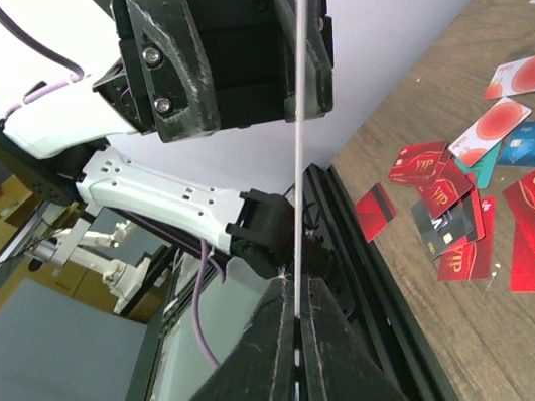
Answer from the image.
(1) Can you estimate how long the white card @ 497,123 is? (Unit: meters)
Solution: roughly 0.086 m
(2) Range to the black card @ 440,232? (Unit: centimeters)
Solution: roughly 40.9 cm
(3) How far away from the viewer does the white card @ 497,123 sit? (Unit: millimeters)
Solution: roughly 432 mm
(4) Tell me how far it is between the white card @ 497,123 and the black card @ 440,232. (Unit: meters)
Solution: roughly 0.138 m
